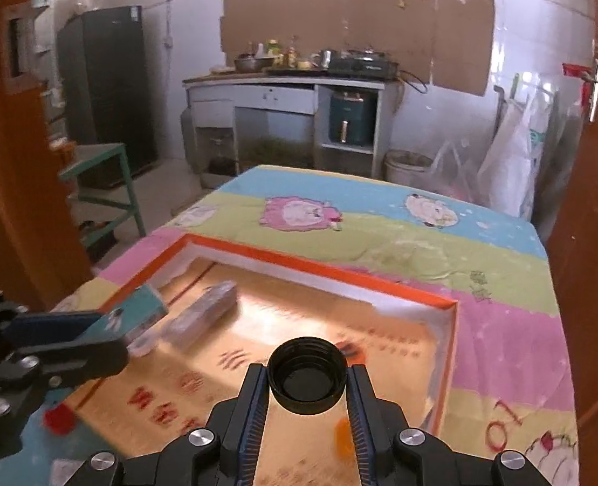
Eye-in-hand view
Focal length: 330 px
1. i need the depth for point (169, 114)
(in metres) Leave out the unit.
2.58
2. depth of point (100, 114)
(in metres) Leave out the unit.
2.07
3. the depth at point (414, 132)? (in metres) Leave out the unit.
1.83
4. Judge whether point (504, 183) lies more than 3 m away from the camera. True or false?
False
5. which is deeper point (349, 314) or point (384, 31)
point (384, 31)
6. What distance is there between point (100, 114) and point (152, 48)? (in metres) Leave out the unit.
0.78
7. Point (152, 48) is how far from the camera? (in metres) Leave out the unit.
2.31
